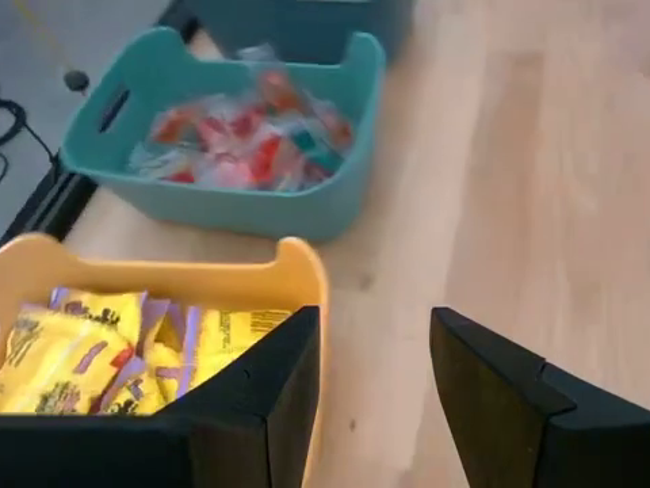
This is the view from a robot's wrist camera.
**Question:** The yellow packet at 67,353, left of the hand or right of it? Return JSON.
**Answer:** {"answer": "left"}

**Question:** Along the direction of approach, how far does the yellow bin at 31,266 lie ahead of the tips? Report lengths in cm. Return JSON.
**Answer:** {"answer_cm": 14.4}

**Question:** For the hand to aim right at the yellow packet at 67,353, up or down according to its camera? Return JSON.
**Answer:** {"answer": "down"}

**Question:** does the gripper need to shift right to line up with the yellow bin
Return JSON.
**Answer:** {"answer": false}

